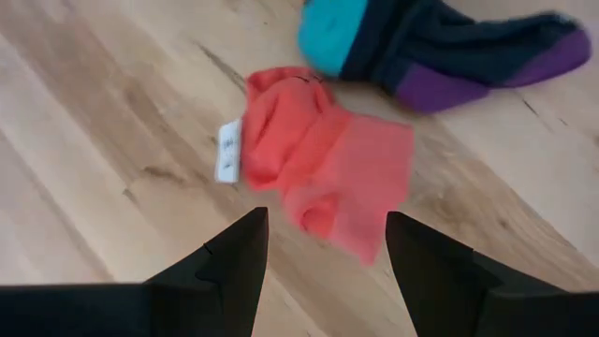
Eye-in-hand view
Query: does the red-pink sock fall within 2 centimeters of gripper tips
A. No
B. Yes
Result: A
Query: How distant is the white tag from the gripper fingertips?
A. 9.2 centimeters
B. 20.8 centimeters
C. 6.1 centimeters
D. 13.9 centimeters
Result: A
